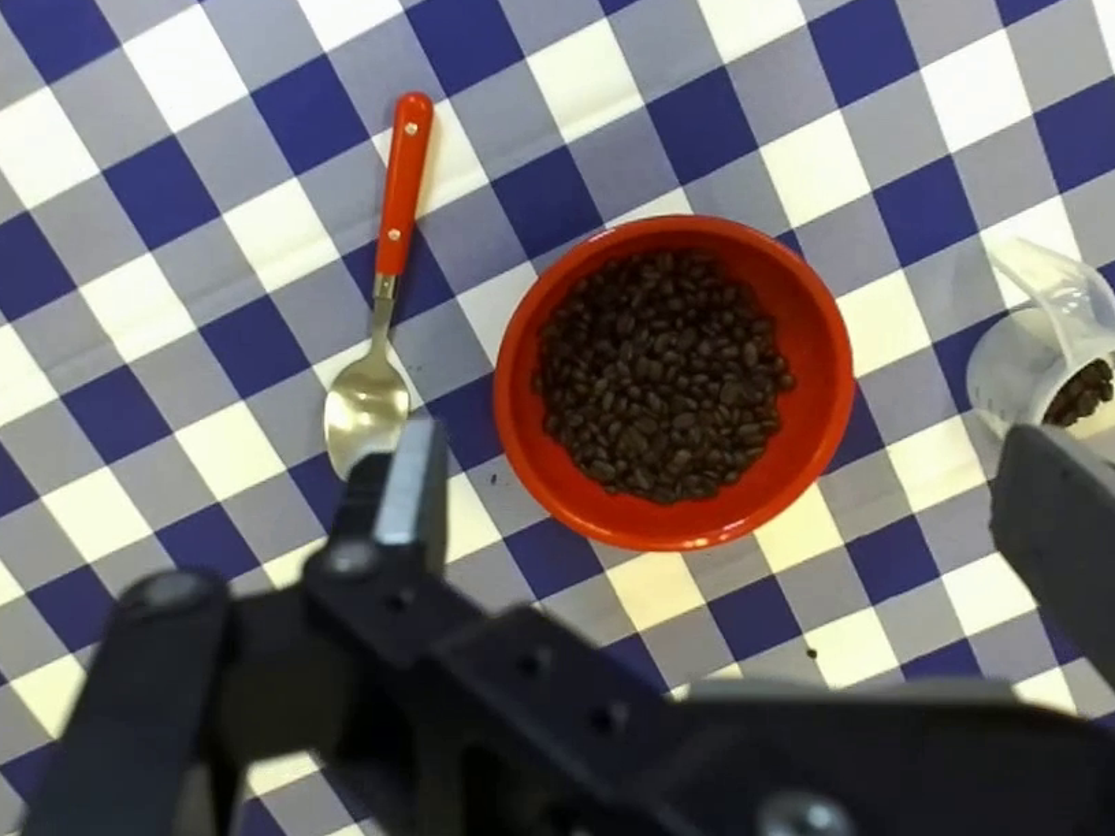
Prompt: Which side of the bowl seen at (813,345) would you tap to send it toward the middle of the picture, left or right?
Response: Right

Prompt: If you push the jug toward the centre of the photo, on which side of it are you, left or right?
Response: Right

